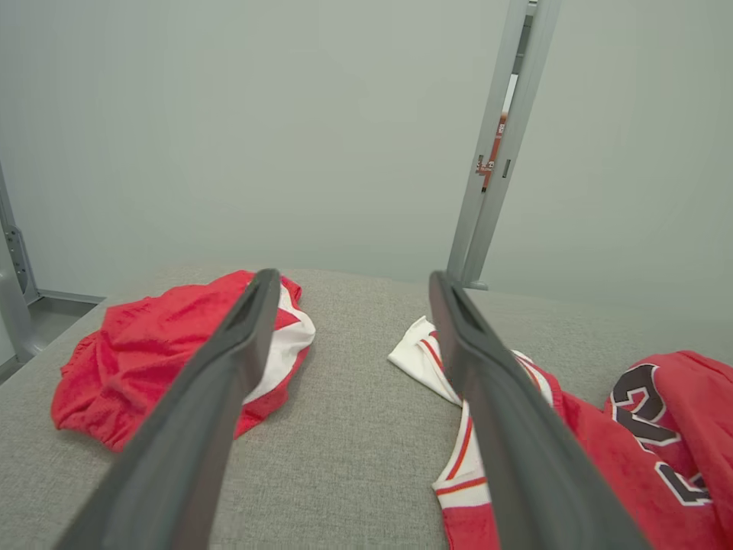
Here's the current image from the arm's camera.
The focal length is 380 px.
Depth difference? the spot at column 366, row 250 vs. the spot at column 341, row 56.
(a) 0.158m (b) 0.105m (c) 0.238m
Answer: (a)
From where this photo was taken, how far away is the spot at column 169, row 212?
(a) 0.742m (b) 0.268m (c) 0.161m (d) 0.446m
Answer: (a)
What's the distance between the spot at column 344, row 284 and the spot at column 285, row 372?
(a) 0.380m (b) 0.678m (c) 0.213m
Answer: (c)
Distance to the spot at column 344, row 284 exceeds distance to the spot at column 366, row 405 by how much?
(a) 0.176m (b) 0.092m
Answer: (a)
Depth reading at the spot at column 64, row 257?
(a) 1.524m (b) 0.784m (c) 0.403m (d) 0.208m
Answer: (b)
